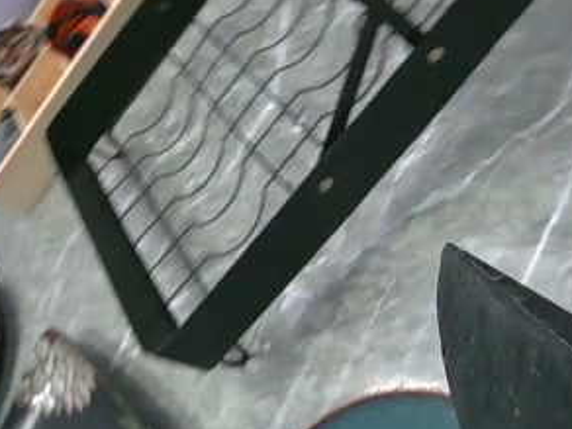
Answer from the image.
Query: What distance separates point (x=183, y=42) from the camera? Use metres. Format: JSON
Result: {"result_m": 0.688}
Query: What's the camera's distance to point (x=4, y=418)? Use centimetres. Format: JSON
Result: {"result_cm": 67.5}
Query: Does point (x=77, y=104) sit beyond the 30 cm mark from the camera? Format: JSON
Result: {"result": true}
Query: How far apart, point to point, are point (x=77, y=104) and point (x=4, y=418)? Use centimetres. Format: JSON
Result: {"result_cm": 28.4}
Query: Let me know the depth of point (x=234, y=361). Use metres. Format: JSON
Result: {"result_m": 0.516}
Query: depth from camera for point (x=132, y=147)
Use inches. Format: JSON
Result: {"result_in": 26.8}
